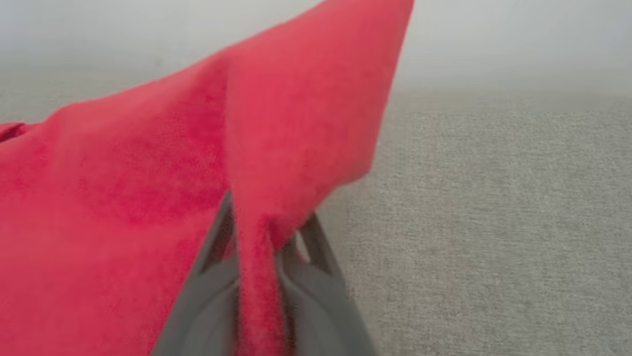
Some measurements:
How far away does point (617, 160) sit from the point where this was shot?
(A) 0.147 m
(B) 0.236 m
B
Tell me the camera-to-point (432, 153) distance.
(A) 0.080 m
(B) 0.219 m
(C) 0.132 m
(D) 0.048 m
B
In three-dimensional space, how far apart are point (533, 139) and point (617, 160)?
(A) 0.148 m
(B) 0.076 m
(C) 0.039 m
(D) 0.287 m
C
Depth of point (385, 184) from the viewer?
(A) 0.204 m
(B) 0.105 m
A
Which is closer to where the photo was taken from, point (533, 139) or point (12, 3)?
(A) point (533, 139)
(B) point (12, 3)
A
